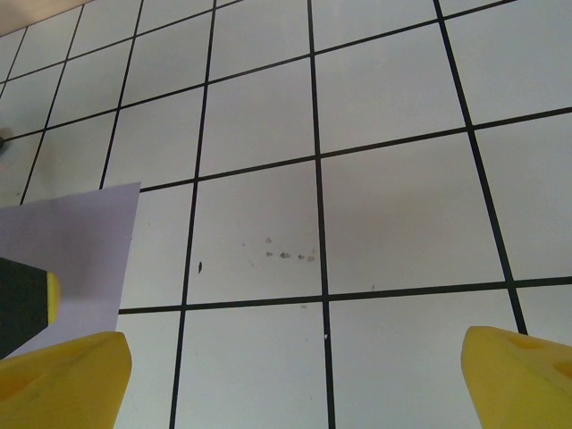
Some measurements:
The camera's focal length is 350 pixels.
Q: Depth estimate for the pale lavender paper at 74,237, please. Roughly is fine.
A: 0.30 m.
Q: The pale lavender paper at 74,237, left or right of the fingertips, and how much? Roughly is fine.
A: 0.19 m to the left.
